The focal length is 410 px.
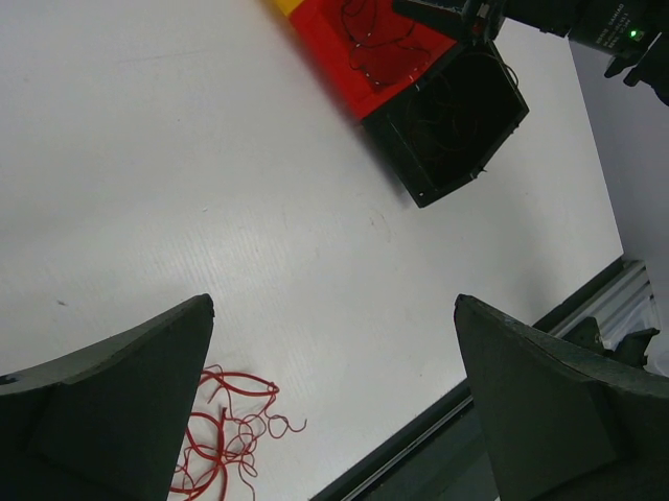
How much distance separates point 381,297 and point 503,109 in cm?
27.7

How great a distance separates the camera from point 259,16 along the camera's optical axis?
40.6 centimetres

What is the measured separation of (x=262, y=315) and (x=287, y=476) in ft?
0.526

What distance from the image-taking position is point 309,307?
42.0 centimetres

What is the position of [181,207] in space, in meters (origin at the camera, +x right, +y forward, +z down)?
(-0.137, 0.361, -0.044)

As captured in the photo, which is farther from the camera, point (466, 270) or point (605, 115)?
point (605, 115)

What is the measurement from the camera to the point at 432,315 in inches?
19.70

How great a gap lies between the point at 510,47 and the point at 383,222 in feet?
1.197

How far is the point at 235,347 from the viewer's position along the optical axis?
1.244 feet

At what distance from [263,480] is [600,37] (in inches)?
18.49

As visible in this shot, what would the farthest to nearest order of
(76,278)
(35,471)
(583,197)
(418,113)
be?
(583,197) > (418,113) > (76,278) > (35,471)

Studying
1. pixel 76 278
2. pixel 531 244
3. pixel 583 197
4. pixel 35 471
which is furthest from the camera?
pixel 583 197

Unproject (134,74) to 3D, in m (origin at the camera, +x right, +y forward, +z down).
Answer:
(-0.173, 0.346, -0.156)

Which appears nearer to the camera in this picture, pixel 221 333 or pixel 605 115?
pixel 221 333

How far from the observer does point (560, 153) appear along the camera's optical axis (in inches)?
25.66

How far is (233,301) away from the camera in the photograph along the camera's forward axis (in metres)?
0.381

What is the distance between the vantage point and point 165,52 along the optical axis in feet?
1.181

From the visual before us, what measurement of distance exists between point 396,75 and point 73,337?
1.392ft

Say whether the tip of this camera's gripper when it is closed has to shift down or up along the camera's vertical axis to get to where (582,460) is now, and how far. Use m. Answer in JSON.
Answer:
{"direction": "down", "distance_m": 0.019}

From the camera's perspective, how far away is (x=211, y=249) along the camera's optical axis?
37.3 centimetres

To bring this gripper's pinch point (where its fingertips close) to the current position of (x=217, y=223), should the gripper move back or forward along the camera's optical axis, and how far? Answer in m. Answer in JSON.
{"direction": "forward", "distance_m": 0.227}

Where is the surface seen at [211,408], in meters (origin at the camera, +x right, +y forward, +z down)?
(-0.112, 0.365, 0.136)

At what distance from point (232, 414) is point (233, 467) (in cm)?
4.8

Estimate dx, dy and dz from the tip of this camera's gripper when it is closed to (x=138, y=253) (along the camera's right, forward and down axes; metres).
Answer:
(-0.165, 0.193, -0.020)

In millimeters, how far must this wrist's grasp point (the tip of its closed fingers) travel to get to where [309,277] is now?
273

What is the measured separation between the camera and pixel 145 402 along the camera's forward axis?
9.7cm

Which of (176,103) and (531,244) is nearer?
(176,103)
